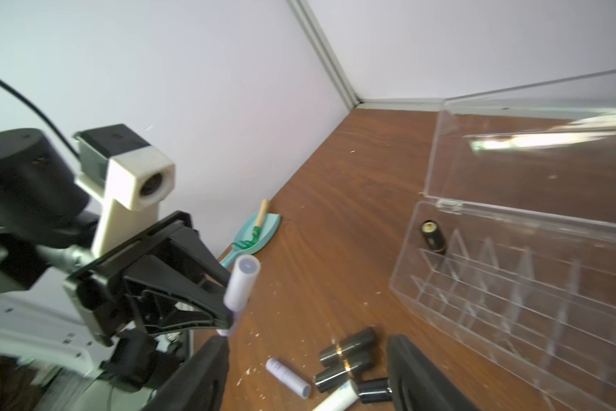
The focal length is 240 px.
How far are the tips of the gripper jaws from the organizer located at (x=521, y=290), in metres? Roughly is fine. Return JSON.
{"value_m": 0.27}
